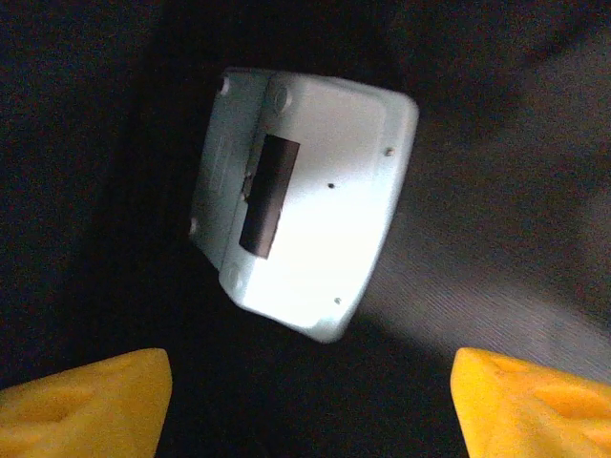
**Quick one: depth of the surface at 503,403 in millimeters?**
71 millimetres

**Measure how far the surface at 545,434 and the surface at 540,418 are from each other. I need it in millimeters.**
3 millimetres

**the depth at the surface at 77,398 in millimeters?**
70 millimetres

